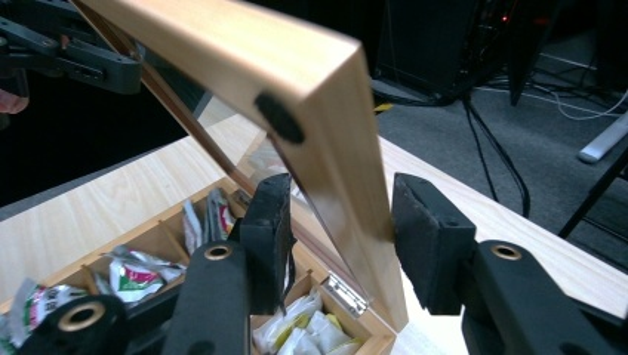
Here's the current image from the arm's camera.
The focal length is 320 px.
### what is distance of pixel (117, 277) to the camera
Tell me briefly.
Relative to the camera, pixel (117, 277) sits at a depth of 0.9 ft.

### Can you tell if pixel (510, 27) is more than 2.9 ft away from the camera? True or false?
True.

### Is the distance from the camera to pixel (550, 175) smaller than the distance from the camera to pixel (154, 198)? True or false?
False.

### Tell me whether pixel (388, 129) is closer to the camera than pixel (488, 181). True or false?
False.

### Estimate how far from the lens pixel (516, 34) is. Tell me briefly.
The camera is separated from pixel (516, 34) by 5.6 ft.

